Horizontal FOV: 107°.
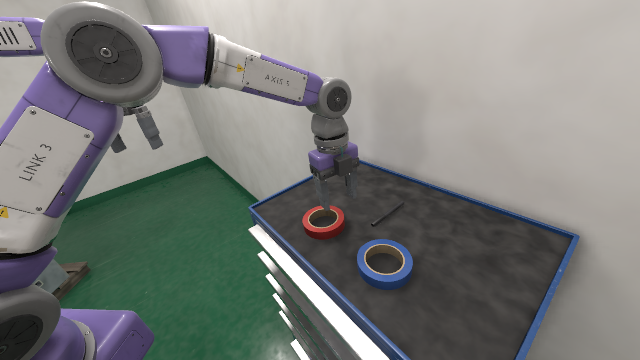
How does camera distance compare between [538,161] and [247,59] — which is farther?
[538,161]

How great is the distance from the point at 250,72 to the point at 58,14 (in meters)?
0.183

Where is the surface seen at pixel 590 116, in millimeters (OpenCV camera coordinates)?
(481, -113, 425)

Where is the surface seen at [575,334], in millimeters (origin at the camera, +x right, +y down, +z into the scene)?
(632, 382, 592)

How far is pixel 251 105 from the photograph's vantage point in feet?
5.156

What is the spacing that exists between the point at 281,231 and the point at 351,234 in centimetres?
19.1

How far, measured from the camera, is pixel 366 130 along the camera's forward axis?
861 millimetres

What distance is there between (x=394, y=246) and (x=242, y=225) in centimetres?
197.2

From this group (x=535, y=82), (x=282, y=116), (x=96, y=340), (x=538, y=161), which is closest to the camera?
(x=96, y=340)

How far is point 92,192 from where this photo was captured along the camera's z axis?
2.961 metres

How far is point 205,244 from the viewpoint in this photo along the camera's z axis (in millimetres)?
2095

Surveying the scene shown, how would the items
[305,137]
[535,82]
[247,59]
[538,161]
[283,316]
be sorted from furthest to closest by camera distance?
[305,137], [283,316], [538,161], [535,82], [247,59]

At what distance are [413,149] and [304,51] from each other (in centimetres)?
58.2

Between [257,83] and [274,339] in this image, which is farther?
[274,339]

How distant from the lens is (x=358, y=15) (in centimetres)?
70.0

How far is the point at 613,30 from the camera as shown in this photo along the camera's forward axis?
0.370m

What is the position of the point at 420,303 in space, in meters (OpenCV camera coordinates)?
(0.182, 0.224, 0.434)

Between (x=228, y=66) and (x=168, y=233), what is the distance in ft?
8.143

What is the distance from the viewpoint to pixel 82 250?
2251 millimetres

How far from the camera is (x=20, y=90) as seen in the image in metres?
2.369

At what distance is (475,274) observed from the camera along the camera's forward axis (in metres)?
0.469

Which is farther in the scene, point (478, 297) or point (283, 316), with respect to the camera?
point (283, 316)

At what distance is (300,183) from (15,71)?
11.127ft
